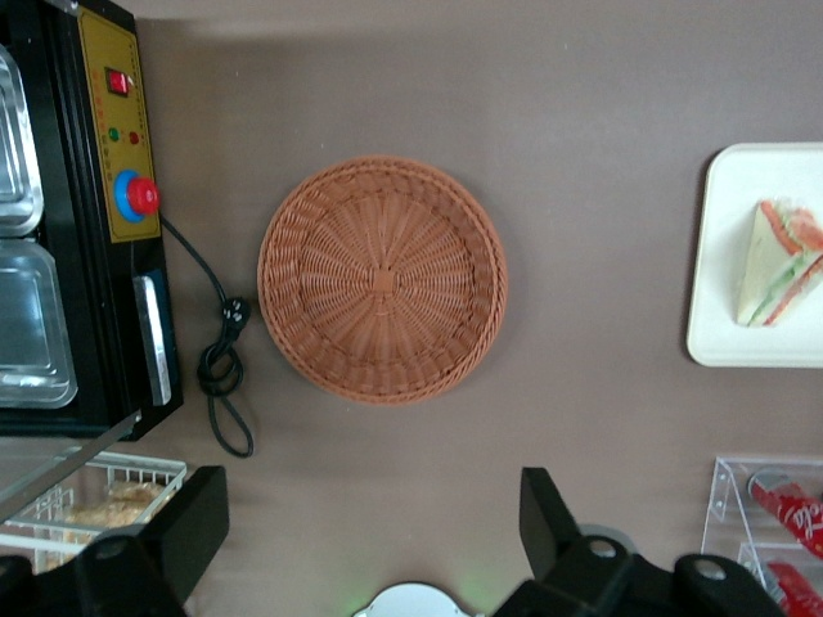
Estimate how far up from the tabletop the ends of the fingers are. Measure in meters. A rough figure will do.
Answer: 0.48 m
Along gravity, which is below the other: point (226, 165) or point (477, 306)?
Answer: point (226, 165)
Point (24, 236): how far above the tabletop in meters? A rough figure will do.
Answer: 0.11 m
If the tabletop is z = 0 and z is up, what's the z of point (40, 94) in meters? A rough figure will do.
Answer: 0.13 m
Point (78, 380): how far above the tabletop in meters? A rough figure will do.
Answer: 0.14 m
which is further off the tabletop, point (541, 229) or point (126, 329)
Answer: point (126, 329)
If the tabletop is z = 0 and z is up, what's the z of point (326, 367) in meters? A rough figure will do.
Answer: 0.04 m
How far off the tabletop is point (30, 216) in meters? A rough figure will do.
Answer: 0.11 m
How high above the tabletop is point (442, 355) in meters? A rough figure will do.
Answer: 0.03 m
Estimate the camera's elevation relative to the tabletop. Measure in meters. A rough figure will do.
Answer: 0.62 m
